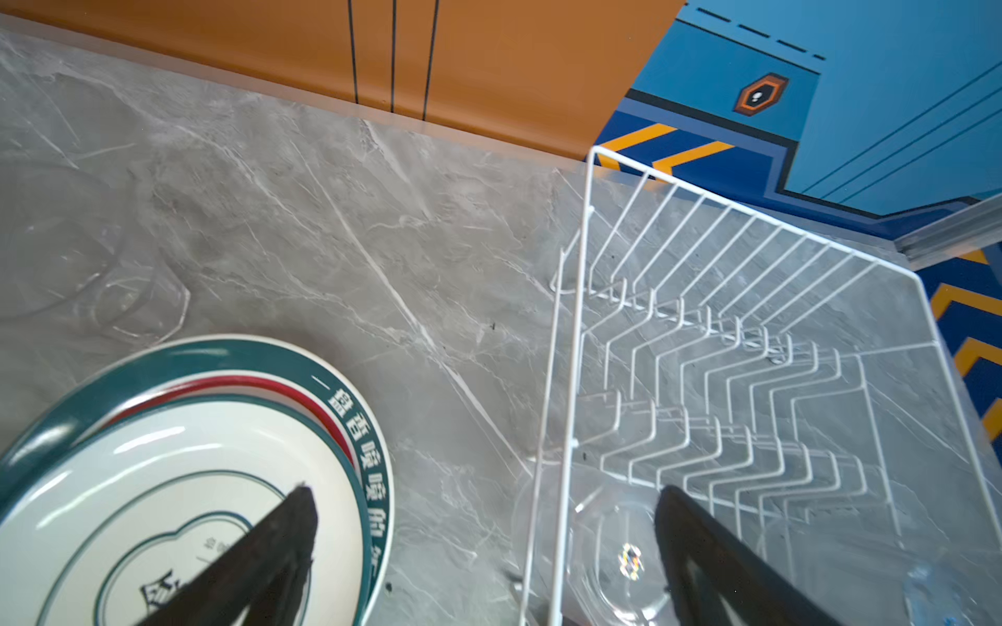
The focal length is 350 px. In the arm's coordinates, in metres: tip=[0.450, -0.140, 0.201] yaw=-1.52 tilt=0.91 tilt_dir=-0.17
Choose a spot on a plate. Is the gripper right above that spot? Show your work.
Plate: at (154, 494)
Going straight down, the gripper lands at: (414, 487)
Gap right in the image: about -0.144 m
Gap up in the image: about -0.001 m
Image right, in the arm's axes = (cos(yaw), sin(yaw)) = (cos(-1.52), sin(-1.52)) = (0.051, -0.999)
Image up, in the arm's axes = (-sin(yaw), cos(yaw)) = (0.999, 0.051)
Move = gap right * image right + gap up * image up = -0.144 * (0.051, -0.999) + (-0.001) * (0.999, 0.051) = (-0.008, 0.144) m
New position = tip + move = (0.450, -0.140) + (-0.008, 0.144) = (0.442, 0.004) m
Distance to move = sqrt((-0.008)^2 + 0.144^2) = 0.144 m
Lined up (within 0.02 m)? 0.144 >= 0.02, so no
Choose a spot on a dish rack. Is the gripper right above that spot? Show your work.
Dish rack: at (749, 366)
Going straight down, the gripper lands at: (414, 487)
Gap right in the image: about 0.350 m
Gap up in the image: about 0.106 m
Image right, in the arm's axes = (cos(yaw), sin(yaw)) = (cos(-1.52), sin(-1.52)) = (0.051, -0.999)
Image up, in the arm's axes = (-sin(yaw), cos(yaw)) = (0.999, 0.051)
Move = gap right * image right + gap up * image up = 0.350 * (0.051, -0.999) + 0.106 * (0.999, 0.051) = (0.124, -0.344) m
New position = tip + move = (0.450, -0.140) + (0.124, -0.344) = (0.574, -0.484) m
Distance to move = sqrt(0.124^2 + (-0.344)^2) = 0.366 m
Lined up (within 0.02 m)? 0.366 >= 0.02, so no
